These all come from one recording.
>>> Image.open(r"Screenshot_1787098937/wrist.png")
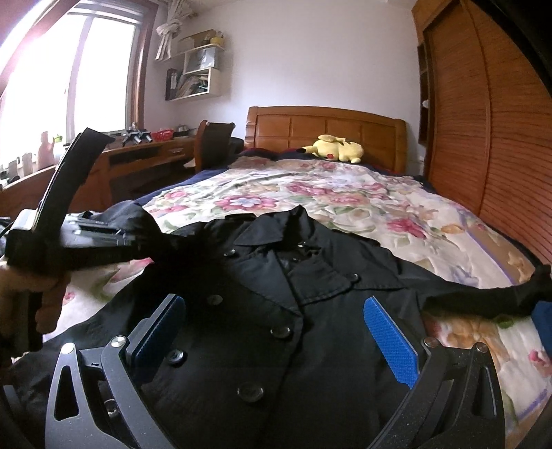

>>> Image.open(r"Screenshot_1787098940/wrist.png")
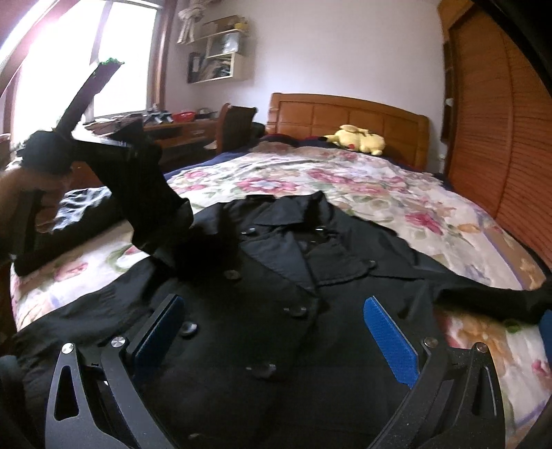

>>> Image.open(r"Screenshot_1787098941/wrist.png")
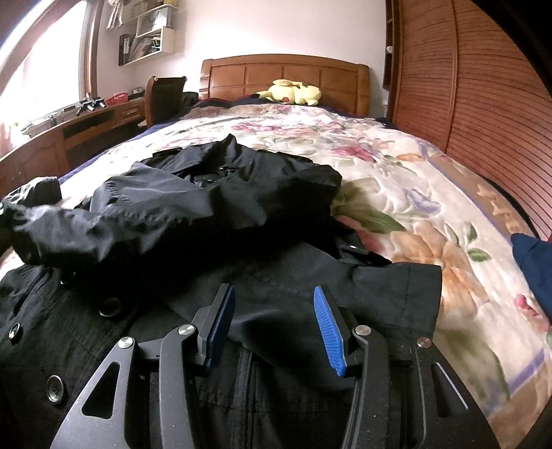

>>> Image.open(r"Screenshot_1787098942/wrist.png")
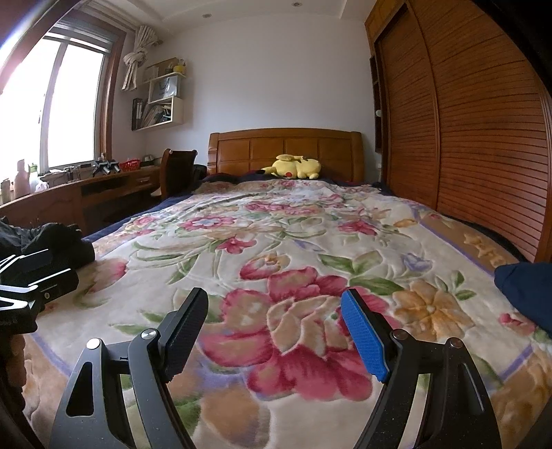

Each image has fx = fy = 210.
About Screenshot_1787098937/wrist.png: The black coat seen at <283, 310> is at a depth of 10.5 inches.
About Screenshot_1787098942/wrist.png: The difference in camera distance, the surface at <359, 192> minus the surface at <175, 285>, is 38.7 inches.
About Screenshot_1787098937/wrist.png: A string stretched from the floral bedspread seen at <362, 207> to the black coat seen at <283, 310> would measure 21.8 inches.
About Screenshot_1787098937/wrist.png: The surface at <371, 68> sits 51.5 inches from the camera.
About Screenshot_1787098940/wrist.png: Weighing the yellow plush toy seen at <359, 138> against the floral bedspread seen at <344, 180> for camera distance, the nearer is the floral bedspread.
